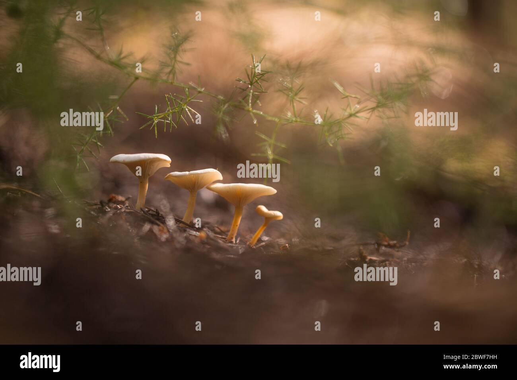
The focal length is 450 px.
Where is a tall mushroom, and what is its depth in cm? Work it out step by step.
Location: (240, 199)
Edges: (226, 240), (253, 183)
Size in the image = sqrt((253 - 226)**2 + (240 - 183)**2) = 63 px
Real size ~ 3.7 cm
Depth = focal length * real size / size in the image = 450 * 3.7 / 63 = 26.4 cm
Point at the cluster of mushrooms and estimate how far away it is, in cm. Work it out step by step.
Location: (196, 184)
Edges: (111, 158), (282, 218)
Size in the image = sqrt((282 - 111)**2 + (218 - 158)**2) = 181 px
Real size ~ 10.6 cm
Depth = focal length * real size / size in the image = 450 * 10.6 / 181 = 26.4 cm
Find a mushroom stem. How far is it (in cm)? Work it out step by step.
Location: (235, 224)
Edges: (230, 241), (240, 206)
Size in the image = sqrt((240 - 230)**2 + (241 - 206)**2) = 36 px
Real size ~ 2.2 cm
Depth = focal length * real size / size in the image = 450 * 2.2 / 36 = 27.5 cm
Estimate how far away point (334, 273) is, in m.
0.279
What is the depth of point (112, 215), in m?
0.264
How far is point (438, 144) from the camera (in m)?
0.338
